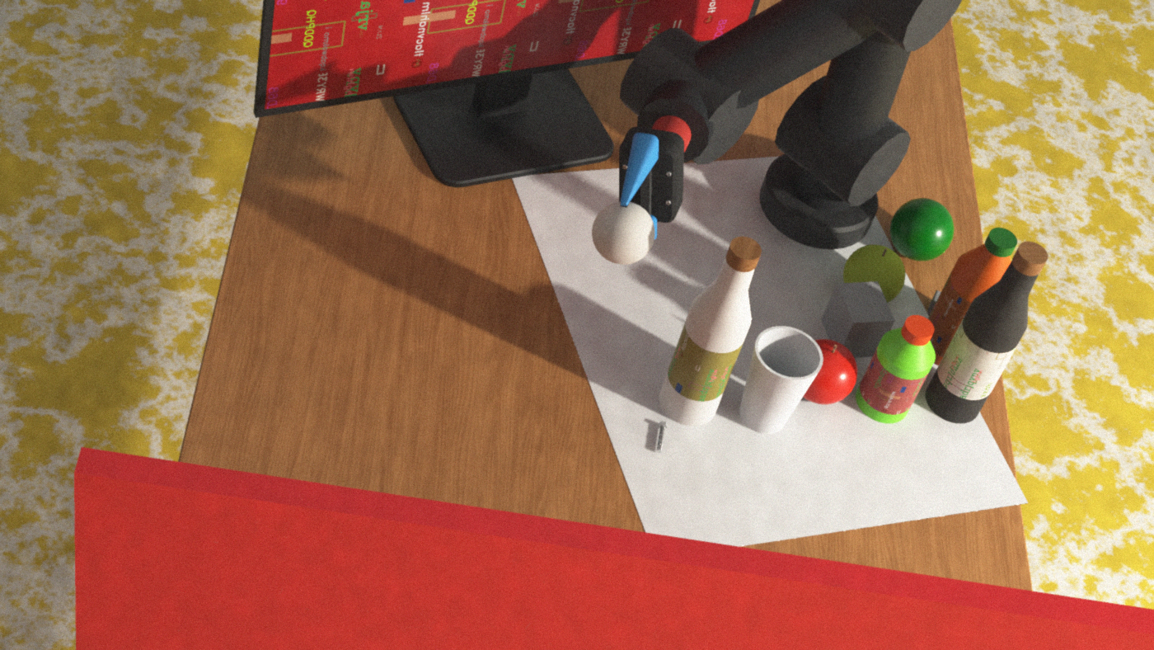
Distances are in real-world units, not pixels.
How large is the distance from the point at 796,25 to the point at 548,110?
374mm

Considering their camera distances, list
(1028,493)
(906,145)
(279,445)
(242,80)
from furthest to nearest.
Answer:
(242,80) → (1028,493) → (906,145) → (279,445)

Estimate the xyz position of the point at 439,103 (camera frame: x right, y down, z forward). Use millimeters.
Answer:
(-155, -250, 2119)

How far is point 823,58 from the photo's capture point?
1897mm

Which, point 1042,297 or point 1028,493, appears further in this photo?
point 1042,297

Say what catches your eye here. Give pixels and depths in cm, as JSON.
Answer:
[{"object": "bottle", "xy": [711, 339], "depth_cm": 179.3}, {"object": "bolt", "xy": [662, 427], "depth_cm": 187.3}]

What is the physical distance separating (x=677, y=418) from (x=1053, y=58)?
1882 mm

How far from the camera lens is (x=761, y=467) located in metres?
1.872

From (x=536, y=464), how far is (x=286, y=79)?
0.479m

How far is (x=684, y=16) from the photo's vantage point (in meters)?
2.116

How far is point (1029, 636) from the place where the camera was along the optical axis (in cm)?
122.6

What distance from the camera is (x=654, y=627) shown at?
1.238 m

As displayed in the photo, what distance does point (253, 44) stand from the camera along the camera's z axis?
309.1 cm

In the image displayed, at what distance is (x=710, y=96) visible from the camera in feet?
6.275

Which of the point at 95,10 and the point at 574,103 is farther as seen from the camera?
the point at 95,10

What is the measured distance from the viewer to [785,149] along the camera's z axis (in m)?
2.061

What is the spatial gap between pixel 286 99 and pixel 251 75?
3.698 ft

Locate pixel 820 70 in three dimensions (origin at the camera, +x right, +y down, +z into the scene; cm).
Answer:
(30.0, -31.3, 230.7)
